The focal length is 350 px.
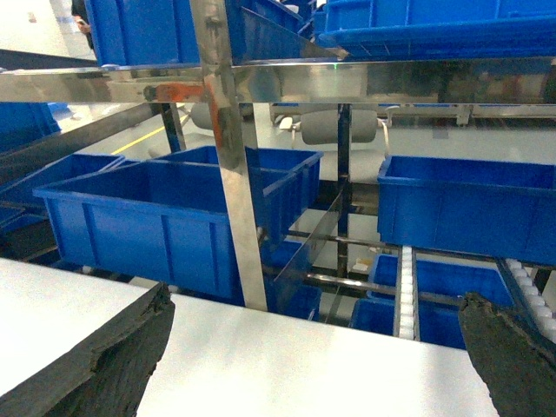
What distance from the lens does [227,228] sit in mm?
581

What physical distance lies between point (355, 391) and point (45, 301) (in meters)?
0.527

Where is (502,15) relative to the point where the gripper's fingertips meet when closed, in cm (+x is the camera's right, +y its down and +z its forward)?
(15.0, -17.1, 15.4)

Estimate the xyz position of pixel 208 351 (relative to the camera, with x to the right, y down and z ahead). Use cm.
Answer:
(-10.6, 18.5, 48.2)

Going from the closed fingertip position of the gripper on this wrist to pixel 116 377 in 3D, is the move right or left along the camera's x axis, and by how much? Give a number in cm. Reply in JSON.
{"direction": "left", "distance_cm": 4.4}

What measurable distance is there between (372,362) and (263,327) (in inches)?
6.19

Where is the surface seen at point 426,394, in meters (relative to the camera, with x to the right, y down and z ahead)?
(0.163, 0.206, 0.405)

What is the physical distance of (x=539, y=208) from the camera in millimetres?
713

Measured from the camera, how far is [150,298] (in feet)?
0.290

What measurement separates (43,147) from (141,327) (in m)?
1.021

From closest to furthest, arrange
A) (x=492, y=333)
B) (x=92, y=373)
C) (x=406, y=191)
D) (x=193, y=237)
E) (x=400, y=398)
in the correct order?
(x=92, y=373) < (x=492, y=333) < (x=400, y=398) < (x=193, y=237) < (x=406, y=191)

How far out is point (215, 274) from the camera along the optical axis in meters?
0.622

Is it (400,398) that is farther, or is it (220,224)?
(220,224)

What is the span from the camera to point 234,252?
61.2 cm

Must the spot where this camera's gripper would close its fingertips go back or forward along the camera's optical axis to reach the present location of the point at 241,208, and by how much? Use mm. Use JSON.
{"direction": "forward", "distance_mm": 345}

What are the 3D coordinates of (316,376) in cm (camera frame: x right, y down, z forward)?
(3.9, 20.0, 43.8)

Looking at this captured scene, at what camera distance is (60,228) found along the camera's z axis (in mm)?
736

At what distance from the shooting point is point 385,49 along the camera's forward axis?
30.6cm

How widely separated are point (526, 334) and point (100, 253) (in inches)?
30.32

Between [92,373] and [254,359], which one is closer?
[92,373]

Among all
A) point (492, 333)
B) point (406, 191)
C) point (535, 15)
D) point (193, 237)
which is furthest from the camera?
point (406, 191)

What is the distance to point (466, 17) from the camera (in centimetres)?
26.6

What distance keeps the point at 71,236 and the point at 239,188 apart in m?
0.500

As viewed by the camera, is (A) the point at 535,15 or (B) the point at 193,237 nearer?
(A) the point at 535,15

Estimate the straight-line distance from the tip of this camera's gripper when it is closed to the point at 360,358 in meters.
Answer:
0.397

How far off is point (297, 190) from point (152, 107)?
615mm

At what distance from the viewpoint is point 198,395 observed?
0.429 meters
